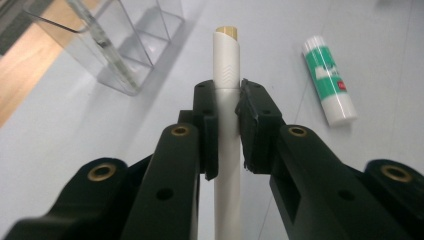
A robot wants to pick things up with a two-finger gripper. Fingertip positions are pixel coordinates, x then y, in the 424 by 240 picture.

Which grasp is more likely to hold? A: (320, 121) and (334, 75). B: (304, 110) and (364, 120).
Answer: B

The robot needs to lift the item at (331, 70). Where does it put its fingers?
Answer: [[294, 96], [356, 87]]

